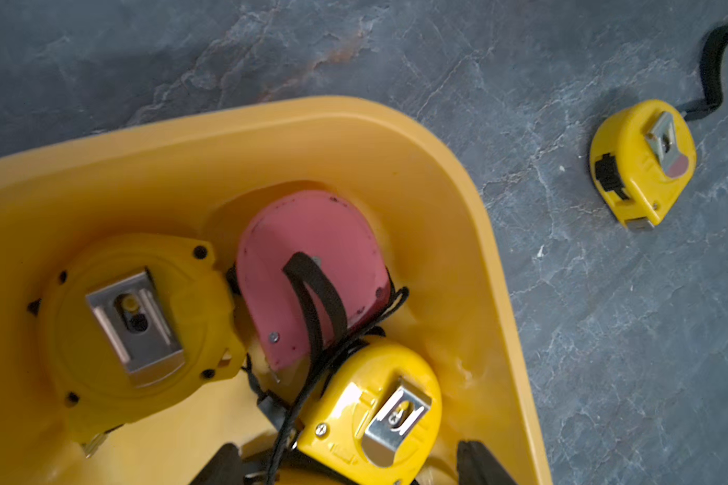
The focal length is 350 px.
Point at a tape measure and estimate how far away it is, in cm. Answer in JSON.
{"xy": [137, 334], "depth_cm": 11.4}
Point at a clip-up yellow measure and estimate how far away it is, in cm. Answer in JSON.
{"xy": [642, 158], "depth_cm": 19.1}
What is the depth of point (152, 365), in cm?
11.6
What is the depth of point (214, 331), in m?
0.123
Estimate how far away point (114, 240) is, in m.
0.118
